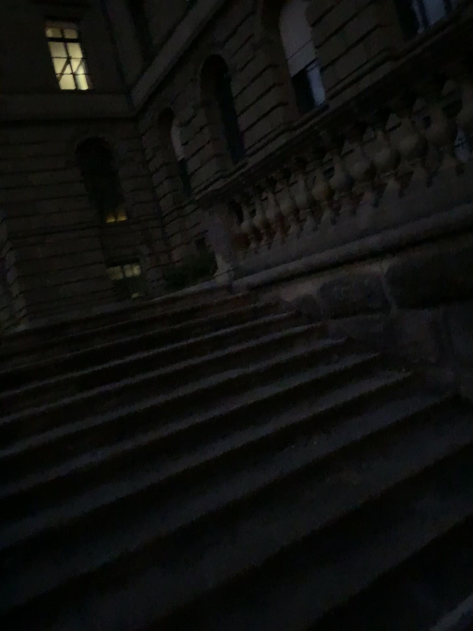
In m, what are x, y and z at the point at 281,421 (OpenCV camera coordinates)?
(0.30, 0.73, 3.39)

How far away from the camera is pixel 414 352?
12.9ft

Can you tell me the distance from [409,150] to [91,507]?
3219 mm

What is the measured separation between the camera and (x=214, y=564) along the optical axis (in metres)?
2.36

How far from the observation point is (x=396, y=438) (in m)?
3.31

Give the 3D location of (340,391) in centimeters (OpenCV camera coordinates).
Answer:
(75, 60, 375)

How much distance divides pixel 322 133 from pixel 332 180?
0.41 m

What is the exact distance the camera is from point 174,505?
275cm

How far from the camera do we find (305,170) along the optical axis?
4973 millimetres

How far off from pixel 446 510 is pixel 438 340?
1428mm

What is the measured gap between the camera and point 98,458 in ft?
10.2

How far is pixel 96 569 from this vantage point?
234cm

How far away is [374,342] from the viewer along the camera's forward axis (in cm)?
421

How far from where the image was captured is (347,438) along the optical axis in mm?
3293

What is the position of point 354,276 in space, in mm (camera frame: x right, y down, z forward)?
(988, -269, 4316)
